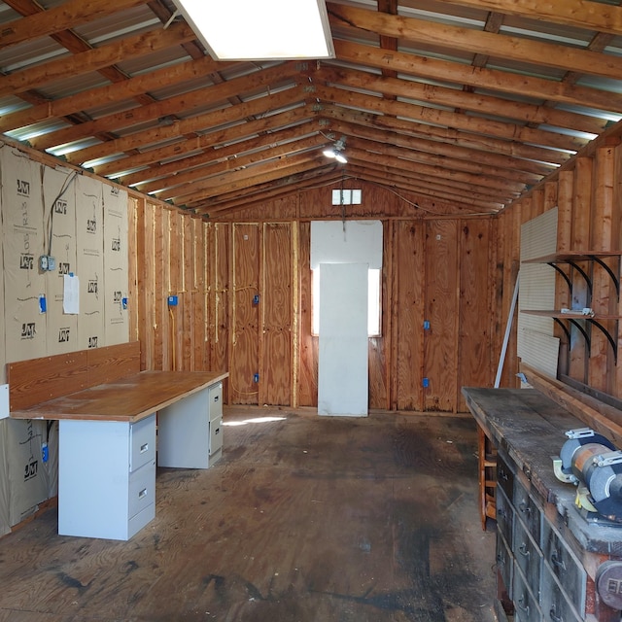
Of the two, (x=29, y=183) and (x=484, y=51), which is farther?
(x=29, y=183)

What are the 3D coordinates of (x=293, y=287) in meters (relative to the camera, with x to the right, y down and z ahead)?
(-0.24, -0.33, 6.57)

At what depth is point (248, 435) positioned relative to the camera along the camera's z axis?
17.7 ft

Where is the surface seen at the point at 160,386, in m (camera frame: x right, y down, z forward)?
(-1.25, 0.63, 3.93)

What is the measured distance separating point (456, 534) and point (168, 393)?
2.30 metres

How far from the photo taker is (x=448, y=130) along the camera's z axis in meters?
3.95

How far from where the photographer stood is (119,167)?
4113 mm

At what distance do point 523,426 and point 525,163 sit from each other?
256cm

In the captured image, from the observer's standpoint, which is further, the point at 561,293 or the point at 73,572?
the point at 561,293

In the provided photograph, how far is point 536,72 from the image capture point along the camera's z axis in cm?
287

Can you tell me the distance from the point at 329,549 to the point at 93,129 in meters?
3.32

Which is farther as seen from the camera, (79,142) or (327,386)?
(327,386)

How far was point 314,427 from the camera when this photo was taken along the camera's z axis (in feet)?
18.9

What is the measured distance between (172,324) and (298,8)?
13.7 feet

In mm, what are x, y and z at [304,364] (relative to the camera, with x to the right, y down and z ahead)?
(-89, 756, 6605)

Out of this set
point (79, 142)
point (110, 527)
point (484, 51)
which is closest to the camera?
point (484, 51)

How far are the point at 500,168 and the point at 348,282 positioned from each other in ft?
7.96

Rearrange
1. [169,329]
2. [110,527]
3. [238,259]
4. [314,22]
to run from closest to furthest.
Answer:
1. [314,22]
2. [110,527]
3. [169,329]
4. [238,259]

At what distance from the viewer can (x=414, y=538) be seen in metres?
3.14

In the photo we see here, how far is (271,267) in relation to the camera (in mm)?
6633

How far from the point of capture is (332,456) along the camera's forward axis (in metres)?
4.73

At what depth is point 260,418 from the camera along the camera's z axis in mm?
6160

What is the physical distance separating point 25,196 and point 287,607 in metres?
3.09
